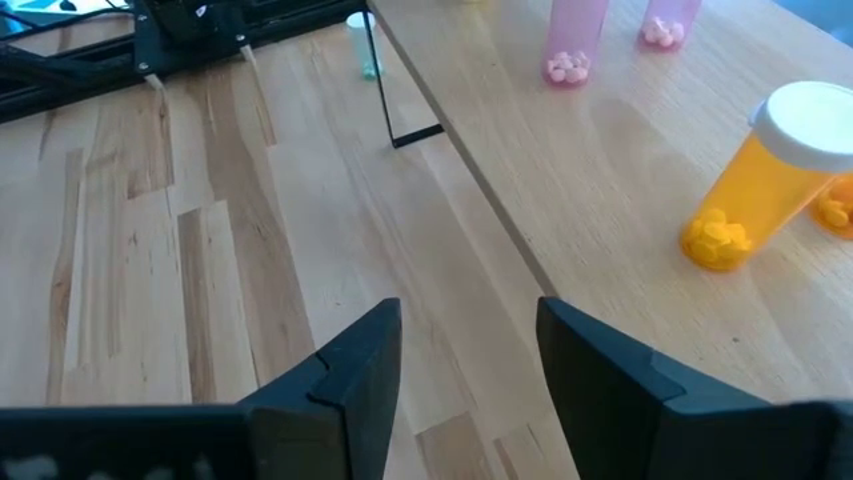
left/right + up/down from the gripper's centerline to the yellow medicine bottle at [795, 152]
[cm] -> right 7.8 cm, up 3.9 cm
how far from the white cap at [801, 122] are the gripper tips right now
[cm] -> 9.3 cm
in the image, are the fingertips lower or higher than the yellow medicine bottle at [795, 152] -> lower
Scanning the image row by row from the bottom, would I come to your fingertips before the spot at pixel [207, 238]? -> yes
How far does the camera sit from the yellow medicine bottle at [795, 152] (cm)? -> 10.5 cm
